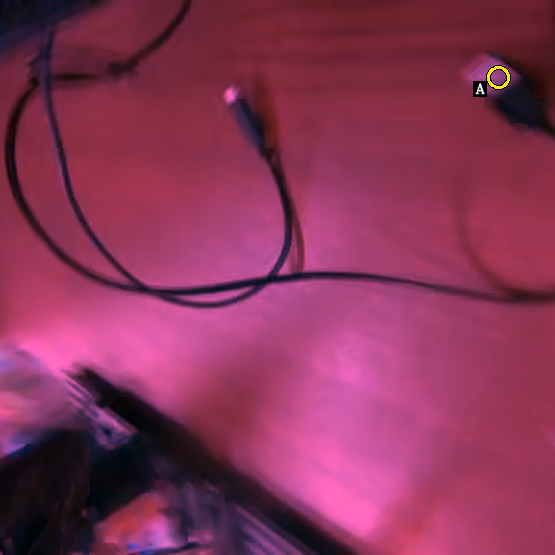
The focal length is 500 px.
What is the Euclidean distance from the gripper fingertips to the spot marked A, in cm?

~15.1cm.

